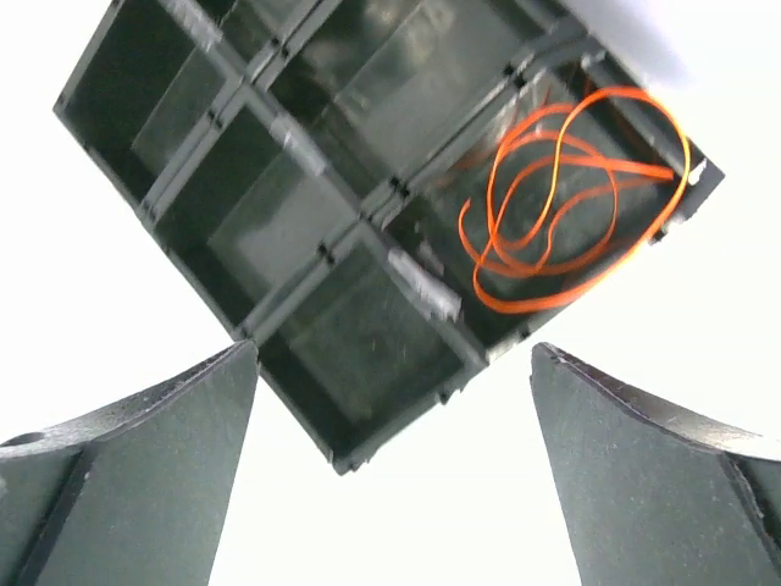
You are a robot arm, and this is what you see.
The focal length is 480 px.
1. Hey, if someone wanted to slide the black divided bin seen at (299, 147) so it lines up with the gripper, would they push it right or left in the photo?
Right
2. Should the black compartmented tray seen at (356, 354) go down or up in the frame in order to reach the black divided bin seen at (299, 147)?
Up
3. is the robot hand on the right or left of the black compartmented tray seen at (356, 354) in this shot?
Right
